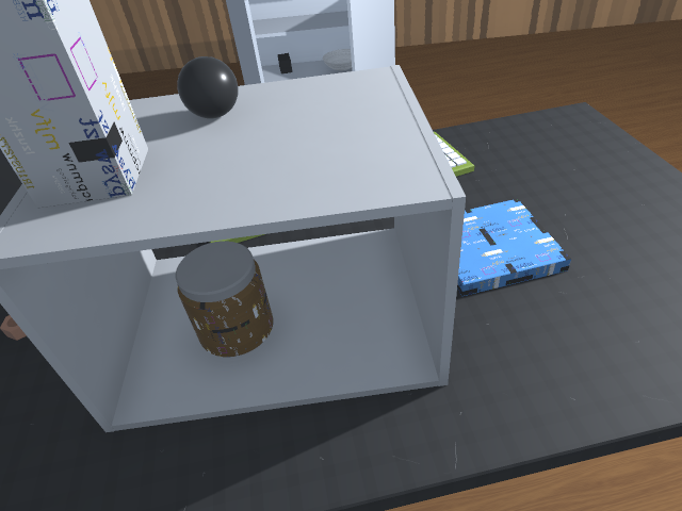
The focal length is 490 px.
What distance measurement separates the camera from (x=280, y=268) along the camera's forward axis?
2.165 ft

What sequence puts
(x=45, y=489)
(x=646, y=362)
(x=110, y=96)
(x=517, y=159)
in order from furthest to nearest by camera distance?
(x=517, y=159), (x=646, y=362), (x=45, y=489), (x=110, y=96)

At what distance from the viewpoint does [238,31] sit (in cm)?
200.5

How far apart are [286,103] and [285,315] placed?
0.812 feet

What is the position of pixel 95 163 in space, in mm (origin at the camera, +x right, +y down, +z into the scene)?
(-187, -70, 376)

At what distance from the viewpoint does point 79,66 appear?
0.337 meters

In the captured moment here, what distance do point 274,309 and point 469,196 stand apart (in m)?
0.354

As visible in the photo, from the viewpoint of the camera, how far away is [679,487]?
123.5 cm

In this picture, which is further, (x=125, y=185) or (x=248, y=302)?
(x=248, y=302)

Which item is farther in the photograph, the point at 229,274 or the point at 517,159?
the point at 517,159

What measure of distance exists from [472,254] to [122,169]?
423 millimetres

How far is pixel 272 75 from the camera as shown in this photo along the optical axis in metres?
2.324

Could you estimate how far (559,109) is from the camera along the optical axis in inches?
36.84

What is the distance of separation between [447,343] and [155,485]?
1.009ft

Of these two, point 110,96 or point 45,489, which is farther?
point 45,489

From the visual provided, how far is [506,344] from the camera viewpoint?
548 millimetres

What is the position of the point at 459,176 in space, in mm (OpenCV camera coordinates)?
(193, -129, 800)

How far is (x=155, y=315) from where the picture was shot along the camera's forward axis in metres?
0.617

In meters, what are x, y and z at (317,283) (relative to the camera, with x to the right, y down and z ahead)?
(-0.031, 0.036, 0.633)

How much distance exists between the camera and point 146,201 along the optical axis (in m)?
0.389

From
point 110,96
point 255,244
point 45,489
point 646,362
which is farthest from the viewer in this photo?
point 255,244

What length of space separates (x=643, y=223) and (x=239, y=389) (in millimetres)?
576

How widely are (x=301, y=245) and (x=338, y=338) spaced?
17.6cm
